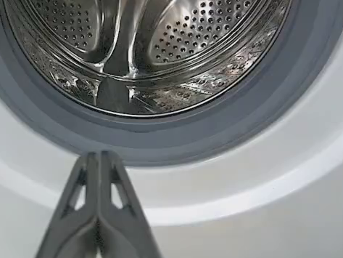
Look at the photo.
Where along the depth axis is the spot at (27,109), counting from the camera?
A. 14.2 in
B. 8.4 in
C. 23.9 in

A.

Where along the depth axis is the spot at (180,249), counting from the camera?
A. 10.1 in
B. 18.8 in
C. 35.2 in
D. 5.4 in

B.

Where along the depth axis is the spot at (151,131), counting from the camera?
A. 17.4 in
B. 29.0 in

A.

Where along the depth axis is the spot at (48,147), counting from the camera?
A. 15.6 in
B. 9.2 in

A.

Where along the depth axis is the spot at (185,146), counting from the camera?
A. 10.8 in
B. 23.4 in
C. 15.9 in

C.

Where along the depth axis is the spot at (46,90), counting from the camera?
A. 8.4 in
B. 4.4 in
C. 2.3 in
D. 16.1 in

D.

